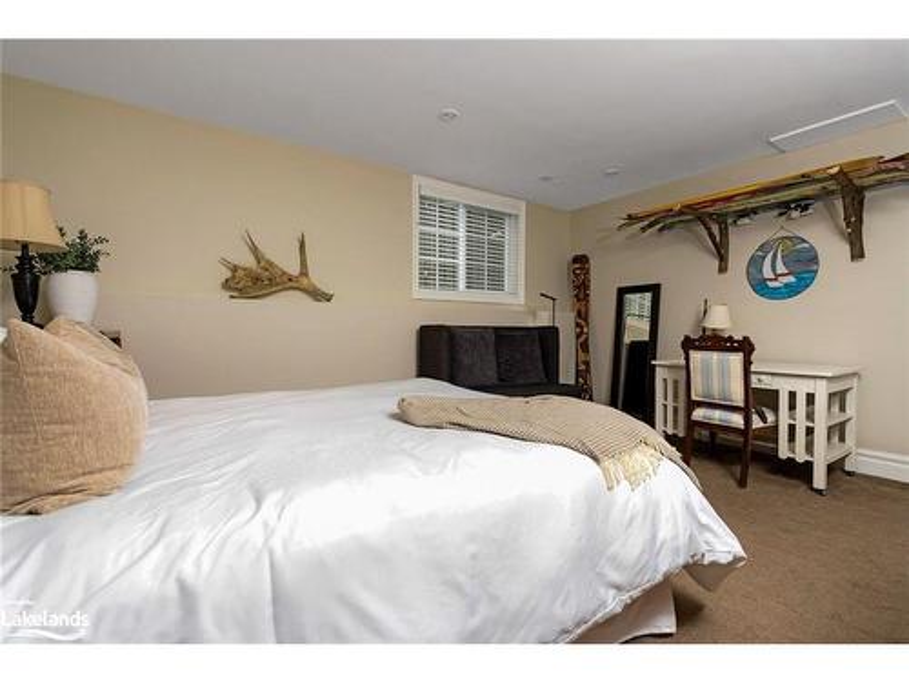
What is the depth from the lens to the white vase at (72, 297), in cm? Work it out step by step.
Opposite edges: (72, 270), (72, 320)
Physical size across the view ~ 24.2 cm
Apparent size = 320 - 270 = 50 px
Focal length ~ 430 px
Distance = focal length * physical size / apparent size = 430 * 24.2 / 50 = 208.1 cm
